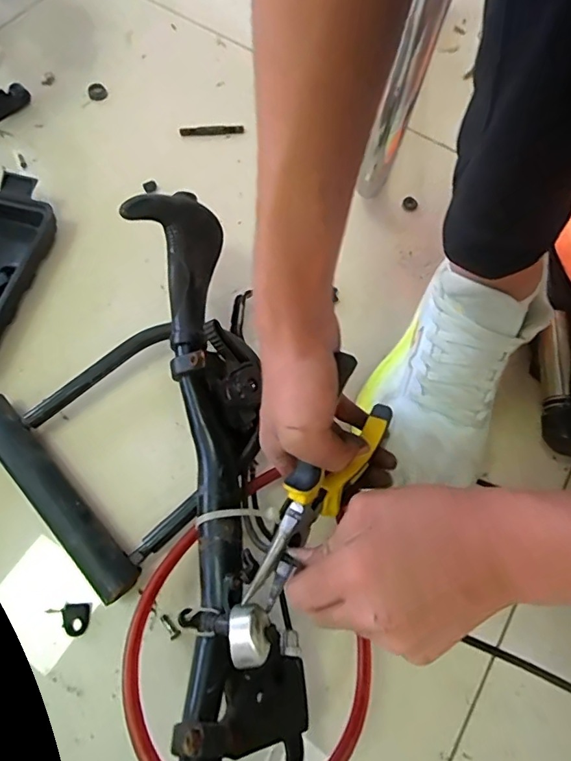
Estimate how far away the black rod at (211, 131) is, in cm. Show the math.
Edges: (179, 132), (244, 130)
Real size ≈ 7.5 cm
Apparent size = √((244 − 179)² + (132 − 130)²) = 65 px
Focal length ≈ 480 px
Depth = focal length × real size ÷ apparent size = 480 × 7.5 ÷ 65 = 55.4 cm
